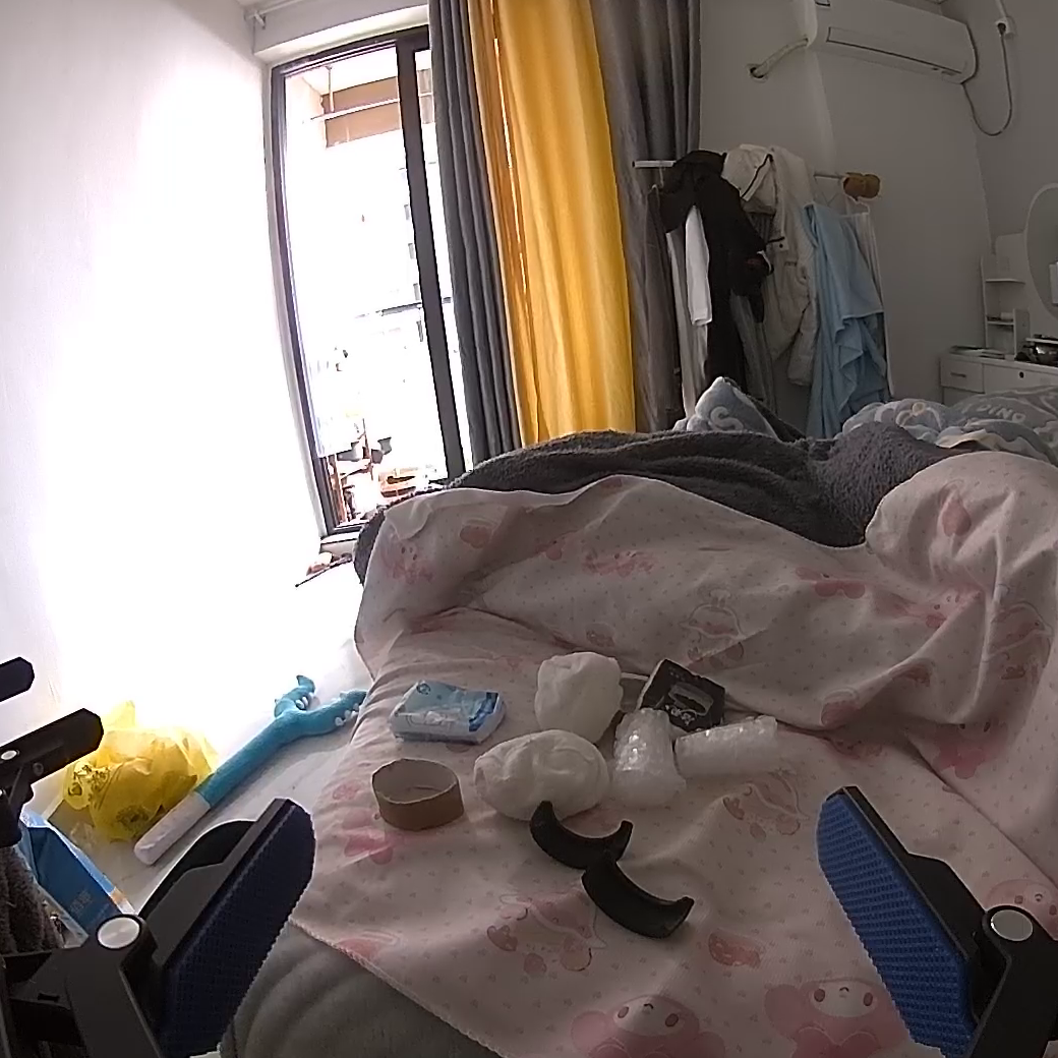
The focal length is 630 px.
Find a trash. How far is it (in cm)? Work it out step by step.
Position in the image: (557, 765)
Edges: (476, 791), (607, 762)
Size in the image = √((607 − 476)² + (791 − 762)²) = 134 px
Real size ≈ 7.4 cm
Depth = focal length × real size ÷ size in the image = 630 × 7.4 ÷ 134 = 34.8 cm
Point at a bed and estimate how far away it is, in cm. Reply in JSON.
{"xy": [769, 948], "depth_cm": 24.8}
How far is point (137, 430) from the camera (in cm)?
129.7
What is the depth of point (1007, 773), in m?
0.27
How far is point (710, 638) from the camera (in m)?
0.46
